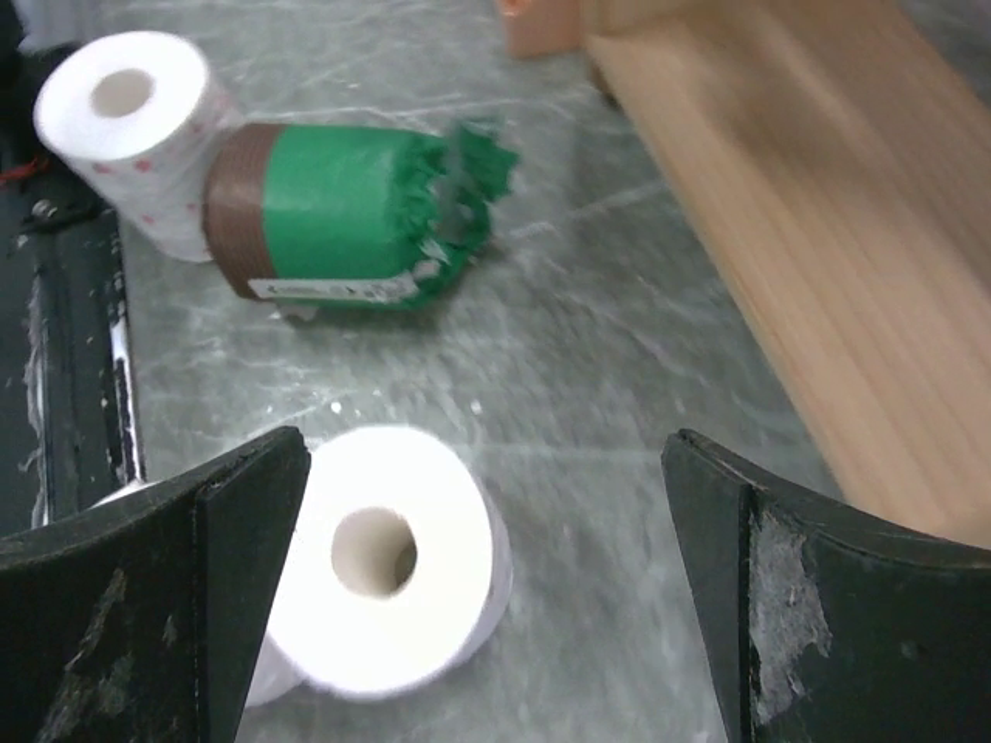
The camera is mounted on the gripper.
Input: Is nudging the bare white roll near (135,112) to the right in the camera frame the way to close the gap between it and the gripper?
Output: Yes
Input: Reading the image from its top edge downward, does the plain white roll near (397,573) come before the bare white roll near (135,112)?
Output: No
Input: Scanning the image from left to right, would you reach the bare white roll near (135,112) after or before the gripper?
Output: Before
